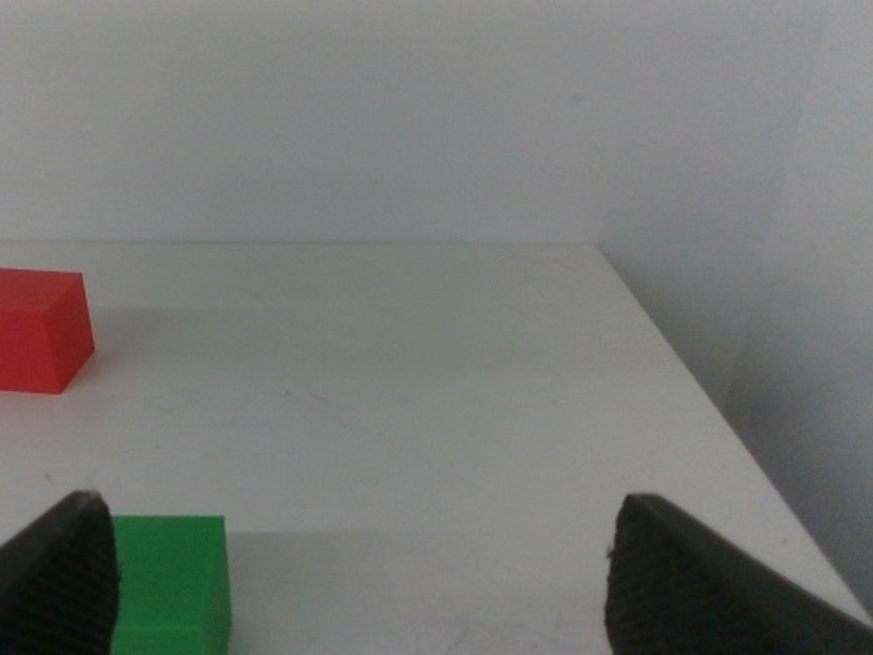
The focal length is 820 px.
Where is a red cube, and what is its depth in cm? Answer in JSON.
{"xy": [20, 328], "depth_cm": 44.1}
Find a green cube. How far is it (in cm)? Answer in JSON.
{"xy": [173, 583], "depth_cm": 26.5}
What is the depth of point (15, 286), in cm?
46.2
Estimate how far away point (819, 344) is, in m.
0.600
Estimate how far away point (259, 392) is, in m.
0.456
